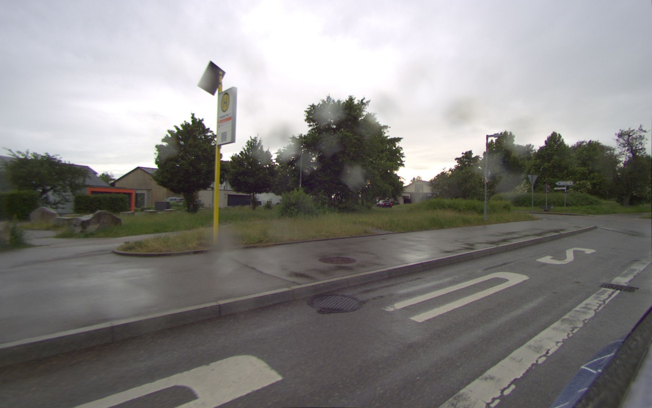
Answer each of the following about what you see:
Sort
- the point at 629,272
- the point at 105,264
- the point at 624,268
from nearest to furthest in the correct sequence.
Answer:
the point at 105,264 → the point at 629,272 → the point at 624,268

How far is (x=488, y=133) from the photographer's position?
17556 millimetres

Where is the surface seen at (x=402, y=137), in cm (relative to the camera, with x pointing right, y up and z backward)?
(790, 587, -3303)

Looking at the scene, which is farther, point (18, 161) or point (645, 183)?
point (645, 183)

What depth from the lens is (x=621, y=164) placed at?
1481 inches

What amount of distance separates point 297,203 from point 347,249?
7774 mm

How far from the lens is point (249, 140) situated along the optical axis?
33.3 meters

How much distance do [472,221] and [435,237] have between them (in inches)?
262

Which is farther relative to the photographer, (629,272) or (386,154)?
(386,154)

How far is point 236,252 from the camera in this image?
24.7 feet

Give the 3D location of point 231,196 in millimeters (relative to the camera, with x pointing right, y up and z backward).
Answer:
(-14875, 521, -55538)

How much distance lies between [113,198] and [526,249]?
3127 centimetres

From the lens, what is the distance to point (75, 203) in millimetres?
26508

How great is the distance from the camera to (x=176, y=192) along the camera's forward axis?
918 inches

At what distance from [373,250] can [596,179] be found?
53.3 m

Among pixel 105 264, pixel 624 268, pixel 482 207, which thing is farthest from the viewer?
pixel 482 207

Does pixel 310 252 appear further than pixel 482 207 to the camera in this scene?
No

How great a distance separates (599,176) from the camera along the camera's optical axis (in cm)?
4665

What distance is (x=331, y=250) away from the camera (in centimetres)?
798

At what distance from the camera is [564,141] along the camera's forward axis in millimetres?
43273

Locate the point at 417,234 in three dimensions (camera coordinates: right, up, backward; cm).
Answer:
(328, -114, -1151)

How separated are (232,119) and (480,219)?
45.3 ft

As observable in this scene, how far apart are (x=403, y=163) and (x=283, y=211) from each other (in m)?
22.7
